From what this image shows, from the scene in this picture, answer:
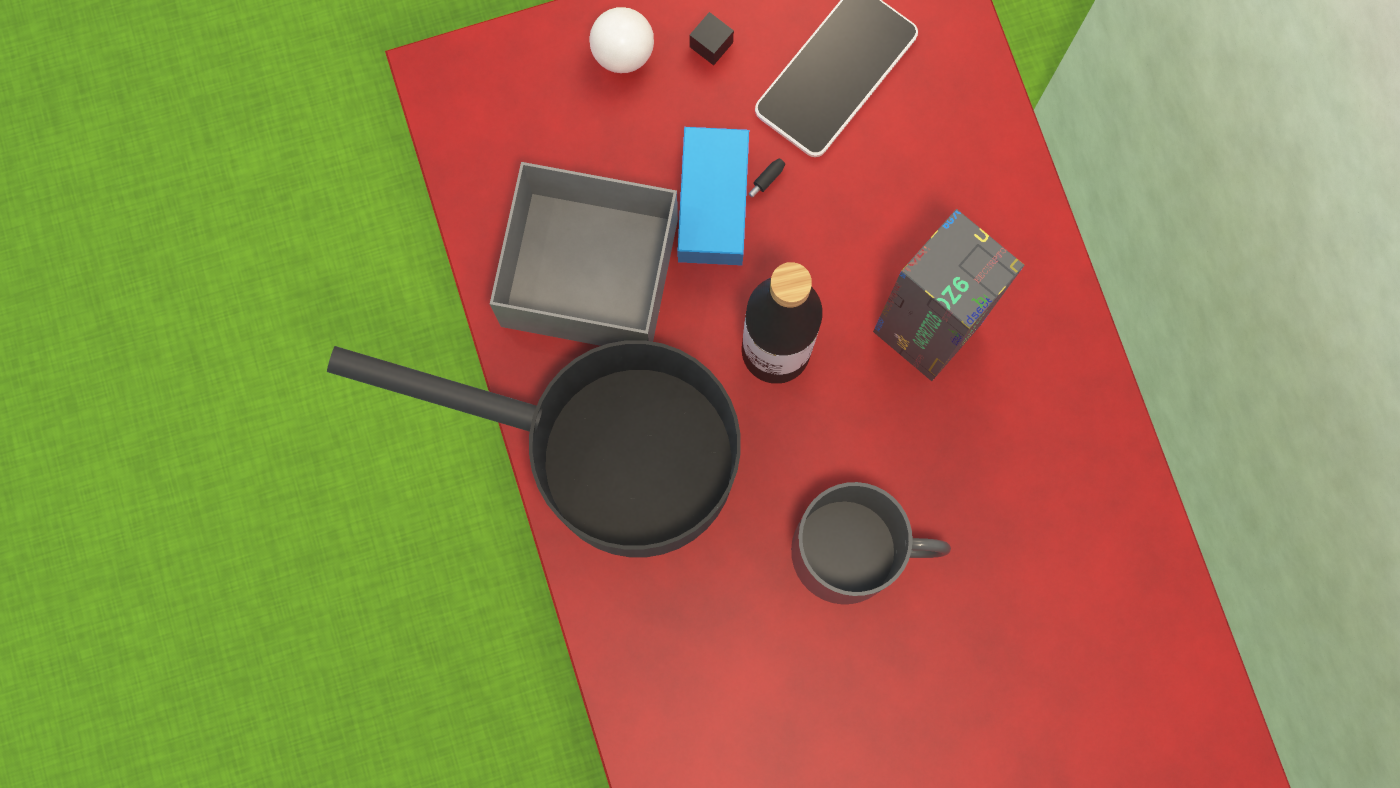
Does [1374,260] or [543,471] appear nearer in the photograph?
[543,471]

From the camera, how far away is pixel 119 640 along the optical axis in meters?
2.285

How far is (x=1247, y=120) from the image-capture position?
1701 millimetres

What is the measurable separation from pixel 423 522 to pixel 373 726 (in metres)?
0.283

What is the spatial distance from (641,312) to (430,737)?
3.331 ft

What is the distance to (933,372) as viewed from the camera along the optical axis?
4.662ft

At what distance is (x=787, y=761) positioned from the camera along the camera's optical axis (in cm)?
138.8

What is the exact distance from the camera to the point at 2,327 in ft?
7.765

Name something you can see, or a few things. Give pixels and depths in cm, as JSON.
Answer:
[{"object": "ball", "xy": [621, 40], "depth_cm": 145.0}, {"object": "mug", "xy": [855, 543], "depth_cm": 141.9}]

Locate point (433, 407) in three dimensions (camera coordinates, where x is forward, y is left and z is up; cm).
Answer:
(234.7, 37.3, -1.9)

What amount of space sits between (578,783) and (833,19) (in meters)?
1.173

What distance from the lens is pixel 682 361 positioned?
1377 millimetres

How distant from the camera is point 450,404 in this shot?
1.340 metres

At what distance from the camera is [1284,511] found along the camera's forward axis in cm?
192.6

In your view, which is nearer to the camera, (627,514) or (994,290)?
(994,290)

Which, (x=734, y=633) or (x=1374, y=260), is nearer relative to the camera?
(x=734, y=633)

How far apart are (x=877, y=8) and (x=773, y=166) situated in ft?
0.581

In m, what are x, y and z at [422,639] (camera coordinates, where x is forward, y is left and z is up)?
(2.287, 0.378, -0.335)
